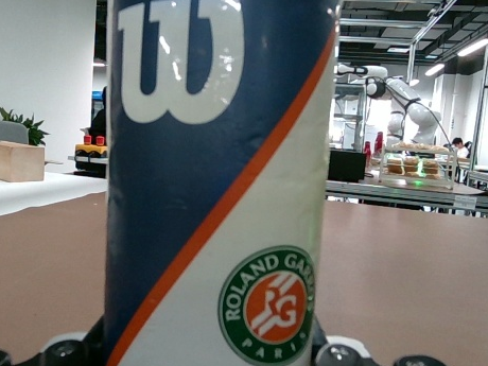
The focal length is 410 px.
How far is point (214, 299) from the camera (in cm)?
9.8
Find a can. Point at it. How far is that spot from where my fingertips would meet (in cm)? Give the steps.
Where the fingertips would meet: at (212, 327), depth ≈ 16.4 cm
Can: at (225, 3), depth ≈ 9.1 cm
Forward = object depth - fingertip depth = 9.1 - 16.4 = -7.3 cm
Right of the fingertips ≈ 0.7 cm
Down from the fingertips ≈ -10.0 cm
Total distance = √(forward² + right² + down²) = √((-7.3)² + 0.7² + (-10.0)²) = 12.4 cm
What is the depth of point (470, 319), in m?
0.402
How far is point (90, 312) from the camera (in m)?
0.351
